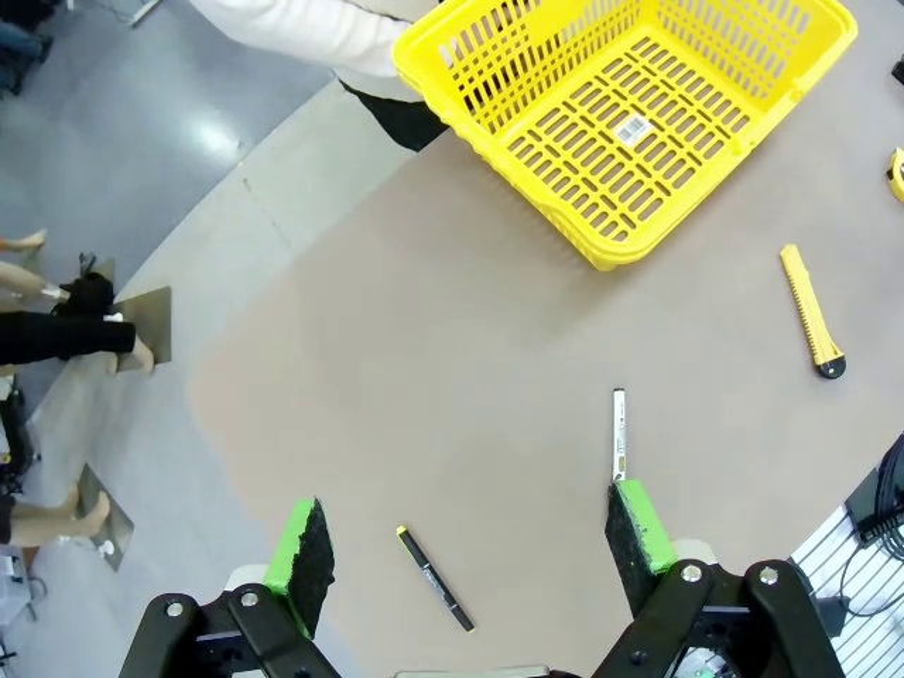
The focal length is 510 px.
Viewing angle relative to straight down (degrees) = 15
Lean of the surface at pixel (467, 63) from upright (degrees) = 8
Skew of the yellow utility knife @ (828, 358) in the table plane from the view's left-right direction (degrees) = 71
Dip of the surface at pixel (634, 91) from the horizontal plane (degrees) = 5
